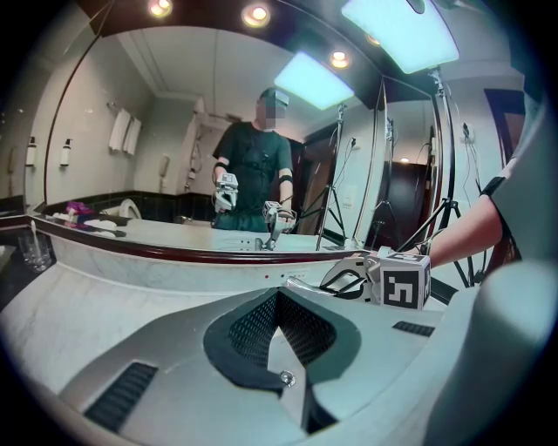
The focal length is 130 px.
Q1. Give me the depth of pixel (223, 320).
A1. The depth is 6.0 centimeters.

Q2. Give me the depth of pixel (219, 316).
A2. The depth is 6.4 centimeters.

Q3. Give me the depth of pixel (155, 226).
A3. The depth is 62.6 centimeters.

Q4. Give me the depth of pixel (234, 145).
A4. The depth is 76.7 centimeters.

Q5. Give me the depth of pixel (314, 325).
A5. The depth is 6.7 centimeters.

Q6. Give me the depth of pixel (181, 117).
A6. The depth is 113.4 centimeters.

